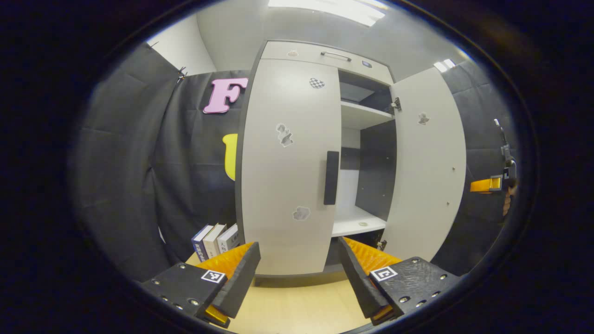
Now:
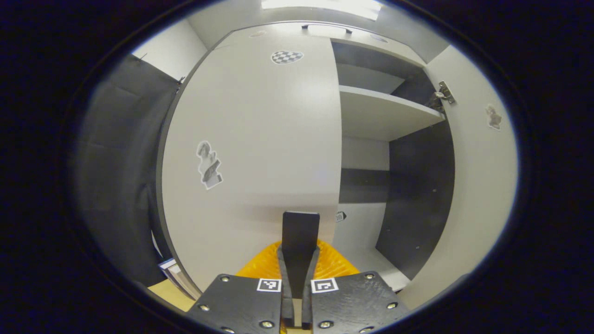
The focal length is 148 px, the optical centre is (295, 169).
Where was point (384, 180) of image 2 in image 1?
[357, 155]
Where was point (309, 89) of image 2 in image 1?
[328, 105]
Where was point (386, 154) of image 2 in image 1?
[358, 138]
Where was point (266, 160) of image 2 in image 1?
[313, 134]
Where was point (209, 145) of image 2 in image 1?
[284, 126]
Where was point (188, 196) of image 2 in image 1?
[269, 151]
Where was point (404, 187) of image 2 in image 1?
[370, 158]
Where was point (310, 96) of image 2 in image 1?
[329, 108]
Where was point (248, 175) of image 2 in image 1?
[305, 140]
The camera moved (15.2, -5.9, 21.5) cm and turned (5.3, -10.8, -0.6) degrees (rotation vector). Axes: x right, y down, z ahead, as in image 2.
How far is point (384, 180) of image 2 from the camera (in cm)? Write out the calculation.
Match in image 1: (357, 155)
Lens distortion: too large to triangulate
Estimated depth ≈ 42.1 cm
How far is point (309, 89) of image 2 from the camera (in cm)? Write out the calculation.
Match in image 1: (328, 105)
Lens distortion: too large to triangulate
Estimated depth ≈ 16.2 cm
